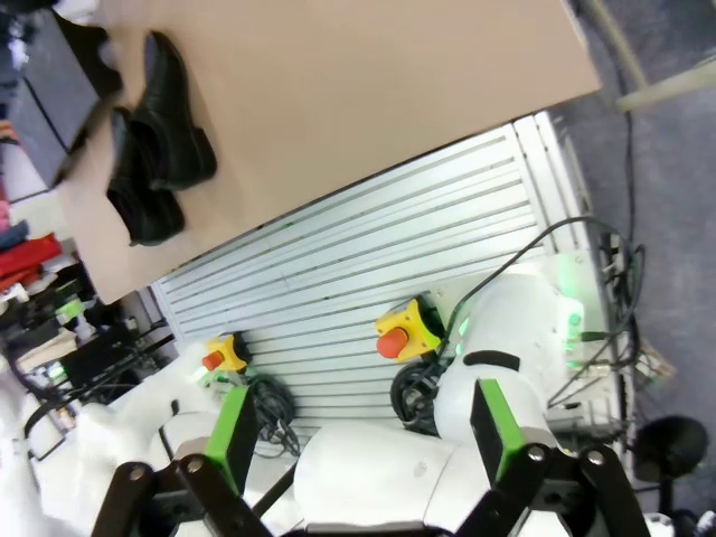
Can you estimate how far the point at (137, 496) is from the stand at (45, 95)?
36.3 in

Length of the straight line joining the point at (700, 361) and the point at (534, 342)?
47.4 in

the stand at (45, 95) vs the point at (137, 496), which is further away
the stand at (45, 95)

